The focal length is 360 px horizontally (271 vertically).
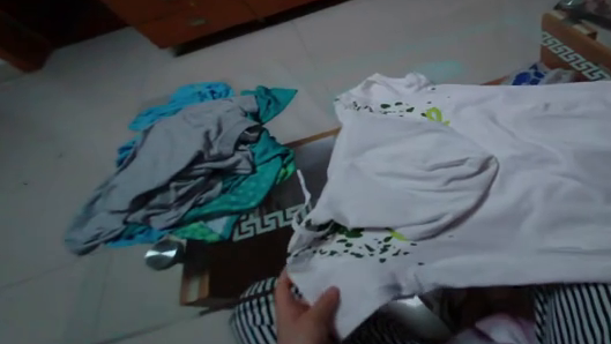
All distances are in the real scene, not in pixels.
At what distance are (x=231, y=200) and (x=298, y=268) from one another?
193 mm

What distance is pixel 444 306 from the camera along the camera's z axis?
78.1 cm

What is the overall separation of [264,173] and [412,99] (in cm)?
30.9

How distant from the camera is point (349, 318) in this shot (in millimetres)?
476

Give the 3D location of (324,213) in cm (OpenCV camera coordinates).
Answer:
(3.0, 7.2, 54.3)

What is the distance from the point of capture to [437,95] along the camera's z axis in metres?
0.602

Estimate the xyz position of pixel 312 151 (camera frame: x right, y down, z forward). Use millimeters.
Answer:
(22, -80, 1079)

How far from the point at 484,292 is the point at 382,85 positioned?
568 millimetres

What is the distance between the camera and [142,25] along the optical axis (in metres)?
1.879

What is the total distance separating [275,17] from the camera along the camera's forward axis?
70.92 inches

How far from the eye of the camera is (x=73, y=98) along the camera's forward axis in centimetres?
216.2

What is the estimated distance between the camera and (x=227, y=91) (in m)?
0.869

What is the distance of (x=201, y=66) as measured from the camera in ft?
6.557

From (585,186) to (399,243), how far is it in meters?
0.266

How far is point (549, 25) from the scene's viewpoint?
70.1 cm

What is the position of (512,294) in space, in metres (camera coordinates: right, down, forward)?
(0.393, 0.310, 0.707)
